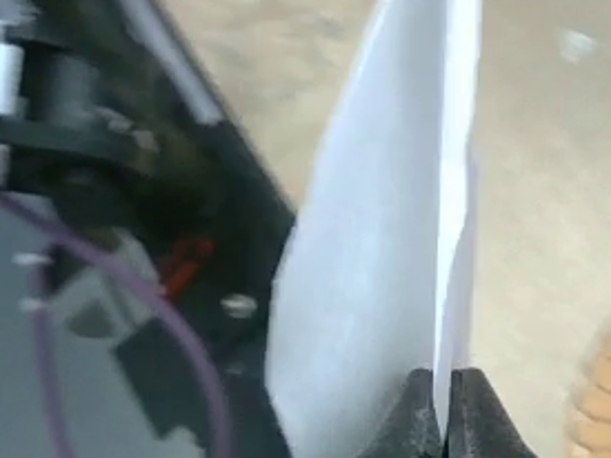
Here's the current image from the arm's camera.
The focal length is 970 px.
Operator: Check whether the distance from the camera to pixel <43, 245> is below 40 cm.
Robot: nope
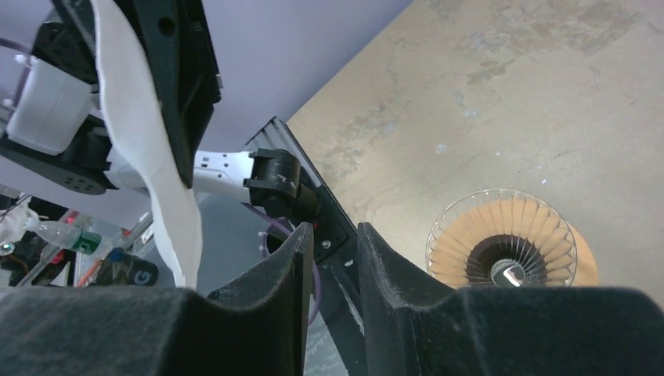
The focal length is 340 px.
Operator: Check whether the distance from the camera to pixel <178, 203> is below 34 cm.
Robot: yep
